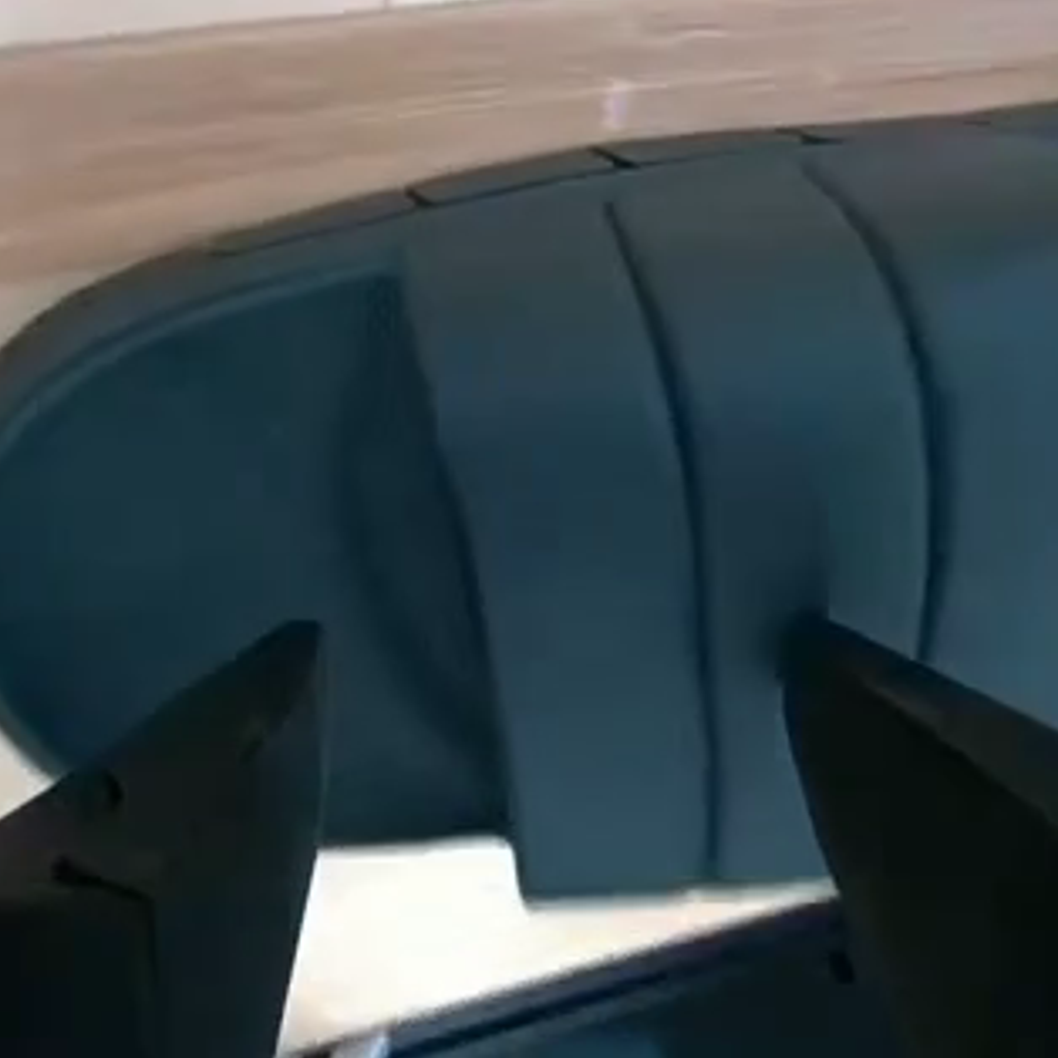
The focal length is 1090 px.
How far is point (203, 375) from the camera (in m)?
0.120
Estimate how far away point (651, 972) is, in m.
0.228
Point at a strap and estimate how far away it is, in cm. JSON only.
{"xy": [523, 301], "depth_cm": 11.4}
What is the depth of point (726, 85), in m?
0.141
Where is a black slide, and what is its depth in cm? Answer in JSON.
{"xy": [948, 379], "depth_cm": 11.2}
